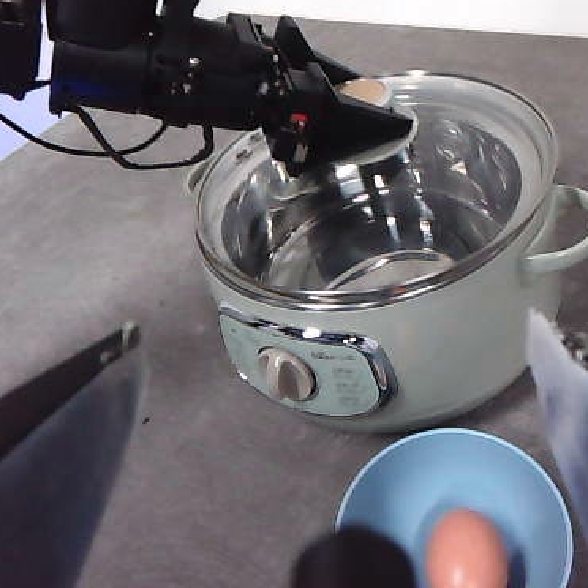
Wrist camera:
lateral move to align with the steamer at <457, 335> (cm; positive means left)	-6.6
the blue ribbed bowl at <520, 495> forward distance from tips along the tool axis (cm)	19.5
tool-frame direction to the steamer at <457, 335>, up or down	down
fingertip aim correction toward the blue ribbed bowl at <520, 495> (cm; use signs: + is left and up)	(-9.9, -21.9)
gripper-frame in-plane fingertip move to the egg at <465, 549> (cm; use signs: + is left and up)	(-6.4, -22.6)
